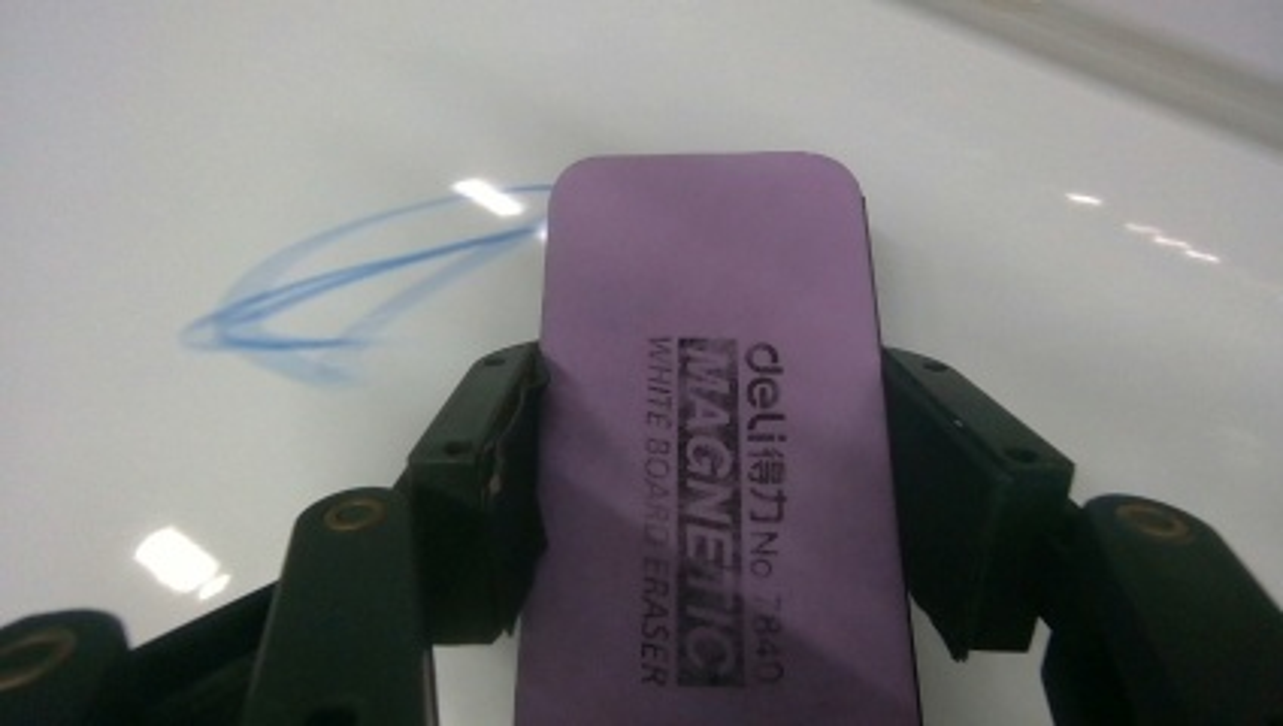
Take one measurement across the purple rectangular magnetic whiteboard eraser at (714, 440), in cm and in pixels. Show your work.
Actual size ≈ 4.3 cm
Endpoints: (543, 440), (885, 440)
Size in pixels = 885 - 543 = 342 px
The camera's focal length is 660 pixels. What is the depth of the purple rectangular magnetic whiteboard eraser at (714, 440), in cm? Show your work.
Depth = focal length × actual size / size in pixels = 660 × 4.3 / 342 = 8.3 cm
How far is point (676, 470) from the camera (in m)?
0.082
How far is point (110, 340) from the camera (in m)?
0.132
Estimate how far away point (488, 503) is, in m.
0.067
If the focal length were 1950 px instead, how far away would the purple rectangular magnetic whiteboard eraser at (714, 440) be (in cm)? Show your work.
Depth = focal length × actual size / size in pixels = 1950 × 4.3 / 342 = 24.5 cm
